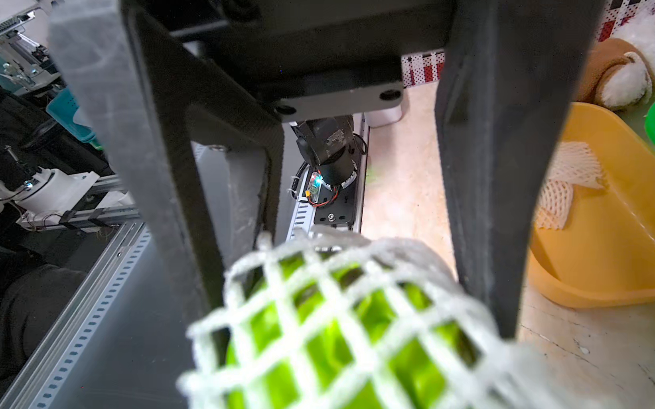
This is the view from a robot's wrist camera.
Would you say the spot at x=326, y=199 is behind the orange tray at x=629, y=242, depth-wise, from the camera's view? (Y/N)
Y
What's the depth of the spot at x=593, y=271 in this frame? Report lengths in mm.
276 millimetres
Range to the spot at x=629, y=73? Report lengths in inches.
11.0 inches
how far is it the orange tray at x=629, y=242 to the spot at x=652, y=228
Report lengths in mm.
27 millimetres
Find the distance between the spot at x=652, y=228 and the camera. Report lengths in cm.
26.9 centimetres
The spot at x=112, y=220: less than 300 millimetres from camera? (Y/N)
N
